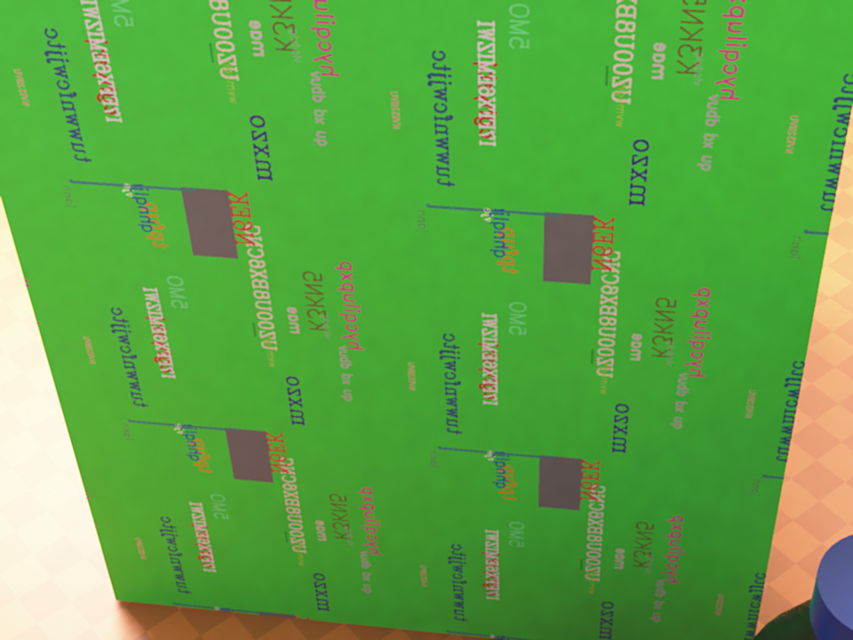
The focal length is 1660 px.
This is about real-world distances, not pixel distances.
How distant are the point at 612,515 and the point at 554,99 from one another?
0.150m

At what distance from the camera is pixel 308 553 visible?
1.684 feet

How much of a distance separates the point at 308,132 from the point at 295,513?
0.148 m

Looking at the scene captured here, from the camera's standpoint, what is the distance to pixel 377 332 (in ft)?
1.439

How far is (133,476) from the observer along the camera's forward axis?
1.634ft

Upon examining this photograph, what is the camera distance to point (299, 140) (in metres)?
0.395

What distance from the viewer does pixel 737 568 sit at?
0.488m

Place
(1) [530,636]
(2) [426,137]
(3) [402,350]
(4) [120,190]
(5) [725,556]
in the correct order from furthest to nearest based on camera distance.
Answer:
(1) [530,636] > (5) [725,556] > (3) [402,350] > (4) [120,190] > (2) [426,137]

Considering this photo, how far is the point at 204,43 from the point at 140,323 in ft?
0.325

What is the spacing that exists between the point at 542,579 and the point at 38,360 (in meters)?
0.229

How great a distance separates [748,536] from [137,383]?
0.180 m

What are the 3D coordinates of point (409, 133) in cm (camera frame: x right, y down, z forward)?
(-0.4, -4.4, 38.9)

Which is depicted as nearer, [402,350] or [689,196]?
[689,196]

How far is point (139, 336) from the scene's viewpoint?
1.487 ft

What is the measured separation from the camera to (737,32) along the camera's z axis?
35.6 centimetres

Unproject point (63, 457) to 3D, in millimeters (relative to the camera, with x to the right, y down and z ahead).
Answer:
(-130, 49, 593)

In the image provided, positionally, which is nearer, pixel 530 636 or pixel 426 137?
pixel 426 137

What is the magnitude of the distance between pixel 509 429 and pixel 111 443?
4.72 inches

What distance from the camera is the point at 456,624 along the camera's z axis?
52.9 cm

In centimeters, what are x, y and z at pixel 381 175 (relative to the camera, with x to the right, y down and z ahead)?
(-1.1, -3.5, 40.0)

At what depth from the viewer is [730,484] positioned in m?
0.461

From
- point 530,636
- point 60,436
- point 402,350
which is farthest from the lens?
point 60,436

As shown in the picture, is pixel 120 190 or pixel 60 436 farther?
pixel 60 436
